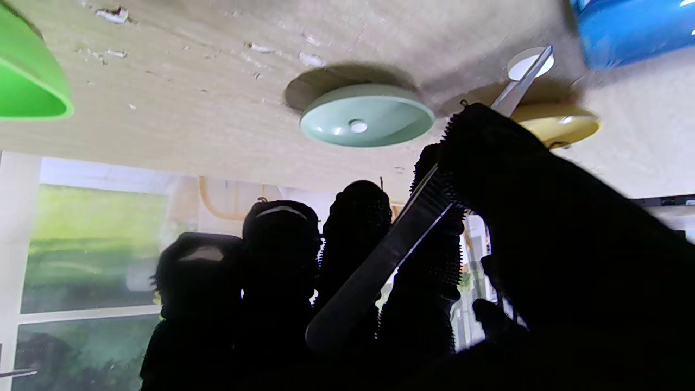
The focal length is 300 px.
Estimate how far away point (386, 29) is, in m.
0.150
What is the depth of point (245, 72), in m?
0.190
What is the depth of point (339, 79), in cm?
19.8
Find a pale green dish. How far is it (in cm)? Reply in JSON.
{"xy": [380, 107], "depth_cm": 23.0}
